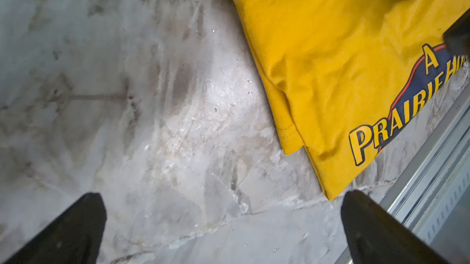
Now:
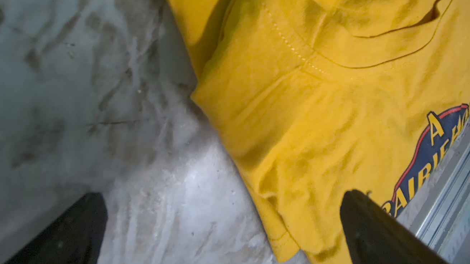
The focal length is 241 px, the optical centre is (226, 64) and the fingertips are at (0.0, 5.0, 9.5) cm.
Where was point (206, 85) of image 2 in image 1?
out of view
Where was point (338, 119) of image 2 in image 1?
[339, 27]
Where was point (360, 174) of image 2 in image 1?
[358, 84]
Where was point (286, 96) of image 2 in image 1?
out of view
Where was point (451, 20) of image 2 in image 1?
out of view
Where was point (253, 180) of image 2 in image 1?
[265, 63]
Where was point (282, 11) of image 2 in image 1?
out of view
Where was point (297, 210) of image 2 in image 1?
[302, 104]
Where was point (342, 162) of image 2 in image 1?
[342, 69]
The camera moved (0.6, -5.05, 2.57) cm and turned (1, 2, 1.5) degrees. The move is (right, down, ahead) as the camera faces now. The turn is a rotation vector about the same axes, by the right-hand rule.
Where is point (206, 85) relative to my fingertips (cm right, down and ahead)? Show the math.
In image 1: out of view, so can't triangulate
Depth by eye ≈ 9.5 cm
Right of the camera = (x − centre x) × depth ÷ focal length = (206 − 226) × 9.5 ÷ 241 = -0.8 cm
Down from the camera = (y − centre y) × depth ÷ focal length = (85 − 64) × 9.5 ÷ 241 = 0.8 cm
From the fingertips = (right, down, depth) − fingertips = (-0.8, 0.8, 9.5) − (0.0, 5.0, 9.5) = (-0.8, -4.2, 0.0) cm
Between the fingers? no
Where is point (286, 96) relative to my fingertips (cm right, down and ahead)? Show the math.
In image 1: out of view, so can't triangulate
Depth by eye ≈ 10.6 cm
Right of the camera = (x − centre x) × depth ÷ focal length = (286 − 226) × 10.6 ÷ 241 = 2.6 cm
Down from the camera = (y − centre y) × depth ÷ focal length = (96 − 64) × 10.6 ÷ 241 = 1.4 cm
From the fingertips = (right, down, depth) − fingertips = (2.6, 1.4, 10.6) − (0.0, 5.0, 9.5) = (2.6, -3.6, 1.1) cm
Between the fingers? no
